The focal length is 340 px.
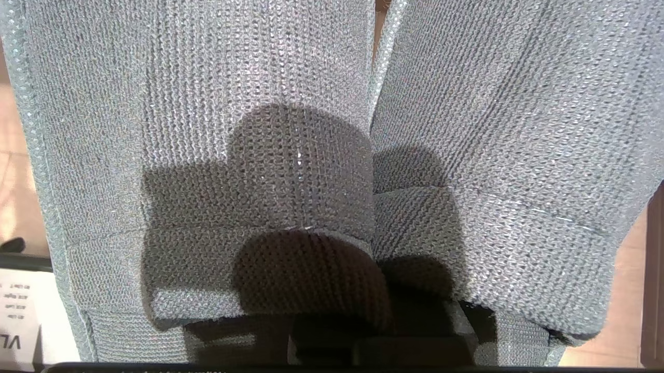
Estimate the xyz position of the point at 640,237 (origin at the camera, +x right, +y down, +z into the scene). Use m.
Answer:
(0.579, 0.095, 0.619)

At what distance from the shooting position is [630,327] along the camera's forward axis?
59.5 cm

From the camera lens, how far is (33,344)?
0.333 meters

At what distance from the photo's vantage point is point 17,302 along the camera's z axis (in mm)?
331

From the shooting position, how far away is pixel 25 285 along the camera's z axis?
332mm

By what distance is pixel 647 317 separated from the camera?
597mm

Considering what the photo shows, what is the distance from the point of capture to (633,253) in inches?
24.18

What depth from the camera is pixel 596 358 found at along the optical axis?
584 mm

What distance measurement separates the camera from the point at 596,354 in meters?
0.585
